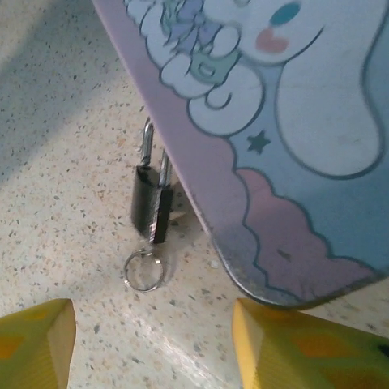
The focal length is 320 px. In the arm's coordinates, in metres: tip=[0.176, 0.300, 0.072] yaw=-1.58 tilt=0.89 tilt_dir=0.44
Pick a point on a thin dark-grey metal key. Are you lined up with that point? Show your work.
Thin dark-grey metal key: at (161, 212)
Going straight down, the gripper lands at: (218, 310)
Error right in the image ≈ -0.015 m
Error up in the image ≈ 0.043 m
Image right, in the arm's axes = (cos(yaw), sin(yaw)) = (cos(-1.58), sin(-1.58)) = (-0.009, -1.000)
Image up, in the arm's axes = (-sin(yaw), cos(yaw)) = (1.000, -0.009)
Move = error right · image right + error up · image up = -0.015 · (-0.009, -1.000) + 0.043 · (1.000, -0.009) = (0.043, 0.015) m
Goal = tip + move = (0.176, 0.300) + (0.043, 0.015) = (0.219, 0.315) m
Length of the move = √(0.043² + 0.015²) = 0.046 m
Lined up (within 0.02 m)? 0.046 ≥ 0.02, so no
